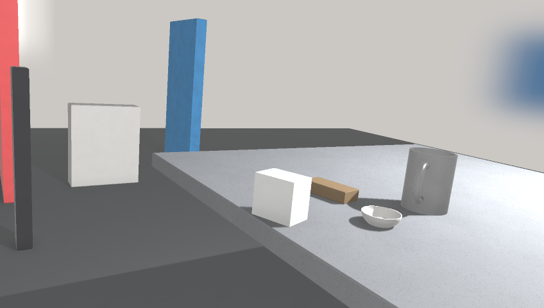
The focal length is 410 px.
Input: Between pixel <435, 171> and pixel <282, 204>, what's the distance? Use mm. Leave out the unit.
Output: 241
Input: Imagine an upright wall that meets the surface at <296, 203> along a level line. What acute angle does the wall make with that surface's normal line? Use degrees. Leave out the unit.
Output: 90
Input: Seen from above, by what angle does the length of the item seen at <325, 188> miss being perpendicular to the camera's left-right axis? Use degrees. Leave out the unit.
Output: 46
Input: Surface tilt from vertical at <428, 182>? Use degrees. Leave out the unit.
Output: 0
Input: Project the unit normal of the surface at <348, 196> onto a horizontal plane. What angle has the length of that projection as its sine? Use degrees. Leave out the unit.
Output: 89
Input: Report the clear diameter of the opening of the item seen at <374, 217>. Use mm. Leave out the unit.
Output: 51
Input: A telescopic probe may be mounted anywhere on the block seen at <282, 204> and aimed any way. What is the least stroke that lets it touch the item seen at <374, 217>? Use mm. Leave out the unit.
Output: 73
